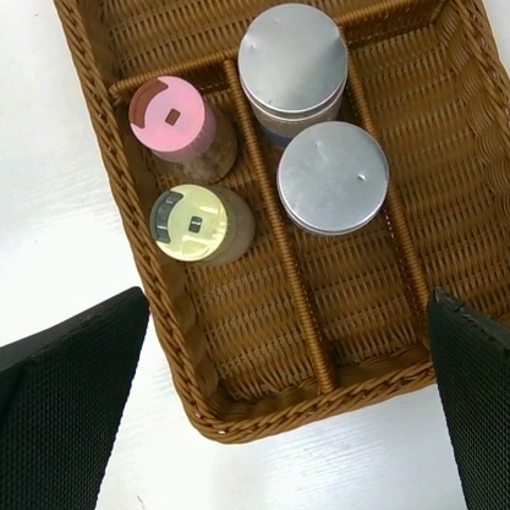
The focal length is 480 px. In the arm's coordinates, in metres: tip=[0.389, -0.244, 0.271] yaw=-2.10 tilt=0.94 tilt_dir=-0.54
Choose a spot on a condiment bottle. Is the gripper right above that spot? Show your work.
Condiment bottle: at (187, 132)
Going straight down, the gripper lands at: (291, 279)
Offset right in the picture ~ -0.063 m
Offset up in the picture ~ 0.090 m
Picture right, in the arm's axes = (cos(yaw), sin(yaw)) = (cos(-2.10), sin(-2.10)) = (-0.505, -0.863)
Picture up, in the arm's axes = (-sin(yaw), cos(yaw)) = (0.863, -0.505)
Move = offset right * picture right + offset up * picture up = -0.063 * (-0.505, -0.863) + 0.090 * (0.863, -0.505) = (0.109, 0.009) m
Target = tip + move = (0.389, -0.244) + (0.109, 0.009) = (0.498, -0.235) m
Length of the move = sqrt(0.109**2 + 0.009**2) = 0.109 m
Lined up (within 0.02 m)? 0.109 >= 0.02, so no
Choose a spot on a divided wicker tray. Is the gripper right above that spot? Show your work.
Divided wicker tray: at (288, 336)
Going straight down, the gripper lands at: (291, 279)
Offset right in the picture ~ -0.002 m
Offset up in the picture ~ -0.048 m
Picture right, in the arm's axes = (cos(yaw), sin(yaw)) = (cos(-2.10), sin(-2.10)) = (-0.505, -0.863)
Picture up, in the arm's axes = (-sin(yaw), cos(yaw)) = (0.863, -0.505)
Move = offset right * picture right + offset up * picture up = -0.002 * (-0.505, -0.863) + (-0.048) * (0.863, -0.505) = (-0.040, 0.026) m
Target = tip + move = (0.389, -0.244) + (-0.040, 0.026) = (0.349, -0.218) m
Length of the move = sqrt((-0.040)**2 + 0.026**2) = 0.048 m
Lined up (within 0.02 m)? 0.048 >= 0.02, so no
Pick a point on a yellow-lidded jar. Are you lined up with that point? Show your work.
Yellow-lidded jar: at (201, 224)
Going straight down, the gripper lands at: (291, 279)
Offset right in the picture ~ -0.054 m
Offset up in the picture ~ 0.035 m
Picture right, in the arm's axes = (cos(yaw), sin(yaw)) = (cos(-2.10), sin(-2.10)) = (-0.505, -0.863)
Picture up, in the arm's axes = (-sin(yaw), cos(yaw)) = (0.863, -0.505)
Move = offset right * picture right + offset up * picture up = -0.054 * (-0.505, -0.863) + 0.035 * (0.863, -0.505) = (0.057, 0.029) m
Target = tip + move = (0.389, -0.244) + (0.057, 0.029) = (0.446, -0.215) m
Length of the move = sqrt(0.057**2 + 0.029**2) = 0.064 m
Lined up (within 0.02 m)? 0.064 >= 0.02, so no
